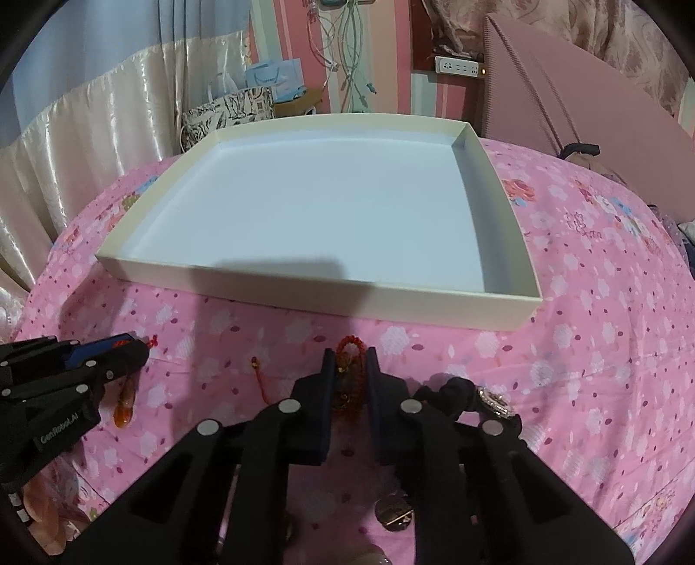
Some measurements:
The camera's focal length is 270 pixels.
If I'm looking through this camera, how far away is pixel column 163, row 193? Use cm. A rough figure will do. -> 24 cm
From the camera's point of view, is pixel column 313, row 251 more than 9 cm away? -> Yes
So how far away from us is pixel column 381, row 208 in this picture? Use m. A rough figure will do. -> 0.20 m
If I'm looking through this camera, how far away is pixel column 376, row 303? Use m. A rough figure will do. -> 0.13 m
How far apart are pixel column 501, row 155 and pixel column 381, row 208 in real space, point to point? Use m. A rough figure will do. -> 0.19 m
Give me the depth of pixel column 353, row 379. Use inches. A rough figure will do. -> 5 in
